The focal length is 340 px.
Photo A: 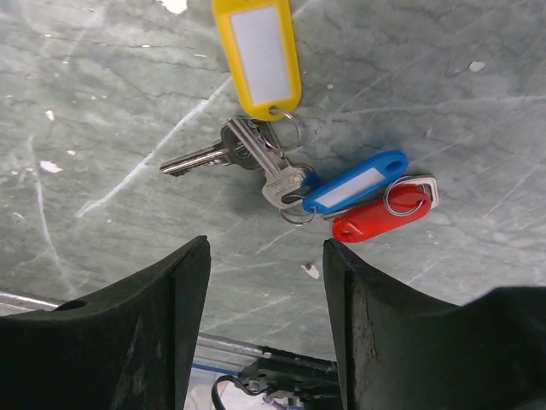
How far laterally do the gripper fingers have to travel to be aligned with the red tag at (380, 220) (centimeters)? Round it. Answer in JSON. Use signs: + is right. {"right_cm": 5}
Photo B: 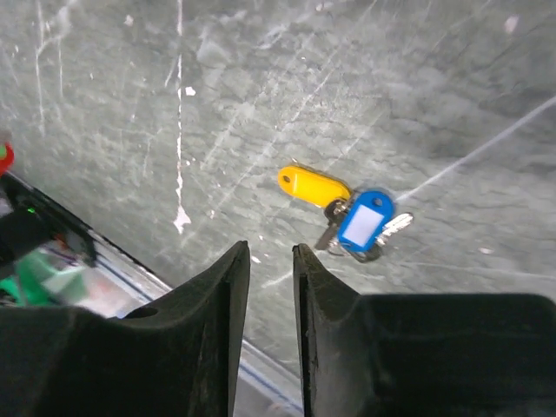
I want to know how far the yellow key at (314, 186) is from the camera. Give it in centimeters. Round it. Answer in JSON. {"answer_cm": 21}
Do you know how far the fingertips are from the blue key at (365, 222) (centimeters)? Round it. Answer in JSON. {"answer_cm": 7}
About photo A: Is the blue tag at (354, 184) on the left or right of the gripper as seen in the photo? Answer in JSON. {"answer": "right"}
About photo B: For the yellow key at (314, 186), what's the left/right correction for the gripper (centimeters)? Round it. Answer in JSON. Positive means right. {"right_cm": 2}
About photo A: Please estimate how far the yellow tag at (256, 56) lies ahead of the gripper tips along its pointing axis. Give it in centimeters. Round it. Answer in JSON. {"answer_cm": 2}
